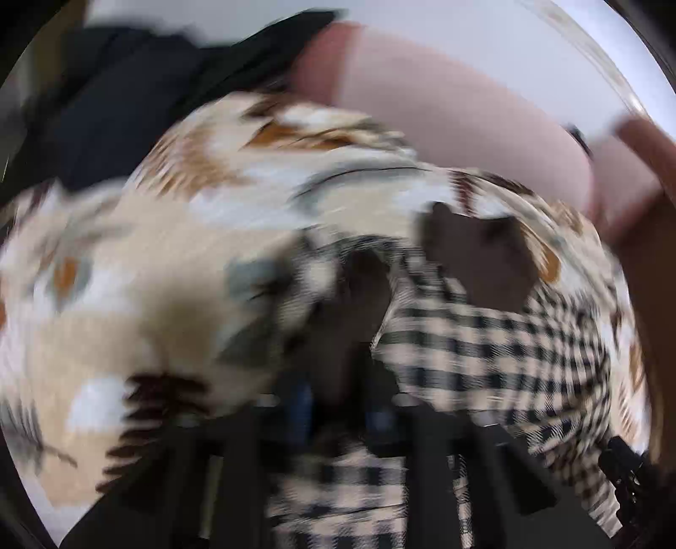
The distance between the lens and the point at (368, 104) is 0.35 metres.
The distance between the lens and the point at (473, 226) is 0.28 metres.
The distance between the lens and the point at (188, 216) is 0.20 metres.
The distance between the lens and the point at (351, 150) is 0.34 metres.
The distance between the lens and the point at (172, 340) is 0.15 metres.
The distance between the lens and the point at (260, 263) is 0.20 metres.
